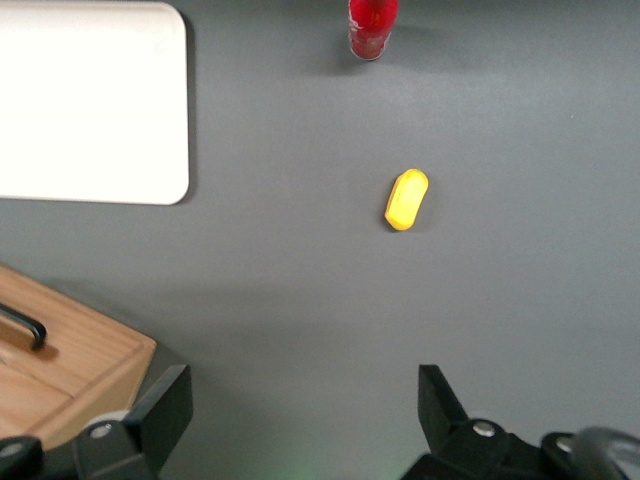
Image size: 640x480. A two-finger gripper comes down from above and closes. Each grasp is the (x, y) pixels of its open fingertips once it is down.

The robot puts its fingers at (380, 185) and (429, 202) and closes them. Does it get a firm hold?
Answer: Yes

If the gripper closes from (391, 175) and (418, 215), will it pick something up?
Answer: Yes

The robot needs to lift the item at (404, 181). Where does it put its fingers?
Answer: [[383, 191], [422, 205]]

